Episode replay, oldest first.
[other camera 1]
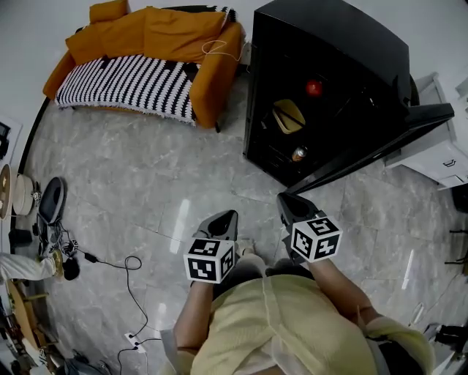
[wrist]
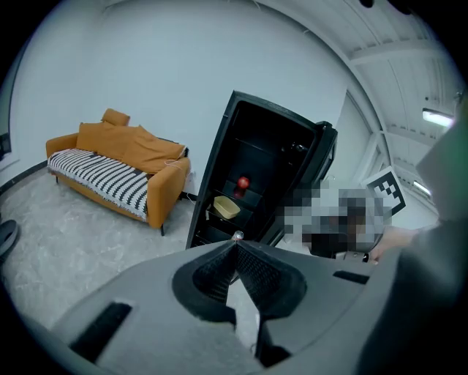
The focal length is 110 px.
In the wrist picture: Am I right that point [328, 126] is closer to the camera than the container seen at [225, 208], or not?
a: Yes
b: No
a

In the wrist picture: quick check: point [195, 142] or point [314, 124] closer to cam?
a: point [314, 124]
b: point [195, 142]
a

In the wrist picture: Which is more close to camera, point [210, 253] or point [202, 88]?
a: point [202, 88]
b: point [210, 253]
b

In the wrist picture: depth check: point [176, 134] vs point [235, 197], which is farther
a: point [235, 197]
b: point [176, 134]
b

